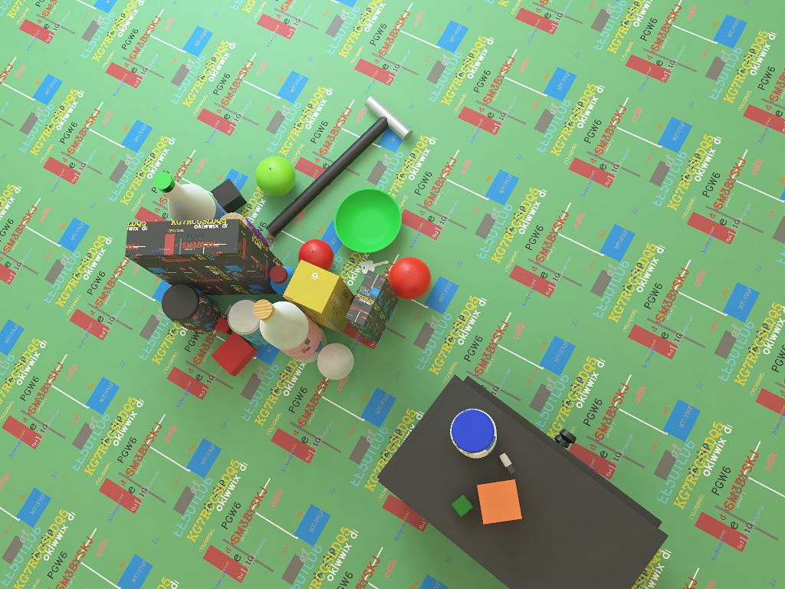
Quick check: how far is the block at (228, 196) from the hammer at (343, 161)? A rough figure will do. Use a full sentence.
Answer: The real-world distance between the block at (228, 196) and the hammer at (343, 161) is approximately 23 centimetres.
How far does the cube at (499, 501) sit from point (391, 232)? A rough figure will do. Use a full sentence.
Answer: Measured in 3D, the distance from point (391, 232) to the cube at (499, 501) is 61 centimetres.
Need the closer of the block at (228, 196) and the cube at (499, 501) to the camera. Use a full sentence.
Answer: Of the block at (228, 196) and the cube at (499, 501), the camera is closer to the cube.
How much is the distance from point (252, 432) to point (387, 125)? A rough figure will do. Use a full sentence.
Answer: In the real scene, point (252, 432) and point (387, 125) are separated by 64 centimetres, point to point.
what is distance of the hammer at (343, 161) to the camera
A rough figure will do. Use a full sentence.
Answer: The camera is separated from the hammer at (343, 161) by 162 centimetres.
